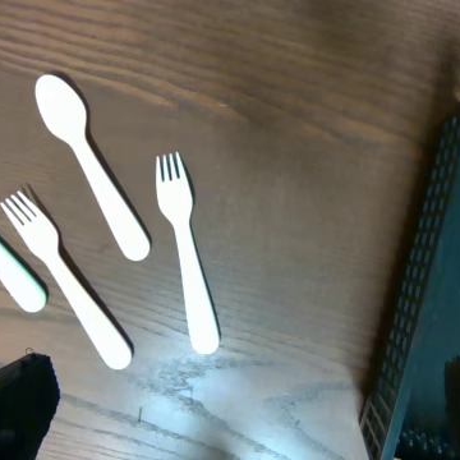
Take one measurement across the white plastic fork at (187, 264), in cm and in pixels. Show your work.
Real size ~ 16.0 cm
Edges: (166, 154), (205, 352)
Apparent size = sqrt((205 - 166)**2 + (352 - 154)**2) = 202 px
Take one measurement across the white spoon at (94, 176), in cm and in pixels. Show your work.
Real size ~ 16.1 cm
Edges: (45, 74), (134, 260)
Apparent size = sqrt((134 - 45)**2 + (260 - 74)**2) = 206 px
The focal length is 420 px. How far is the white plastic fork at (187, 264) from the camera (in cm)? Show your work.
Depth = focal length * real size / apparent size = 420 * 16.0 / 202 = 33.3 cm
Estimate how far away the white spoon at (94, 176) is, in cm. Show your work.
Depth = focal length * real size / apparent size = 420 * 16.1 / 206 = 32.8 cm
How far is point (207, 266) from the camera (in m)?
0.331
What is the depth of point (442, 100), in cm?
32.8
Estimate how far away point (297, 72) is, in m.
0.330
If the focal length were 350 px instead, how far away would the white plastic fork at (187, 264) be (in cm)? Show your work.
Depth = focal length * real size / apparent size = 350 * 16.0 / 202 = 27.7 cm
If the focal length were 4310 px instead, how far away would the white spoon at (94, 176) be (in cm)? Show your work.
Depth = focal length * real size / apparent size = 4310 * 16.1 / 206 = 336.8 cm
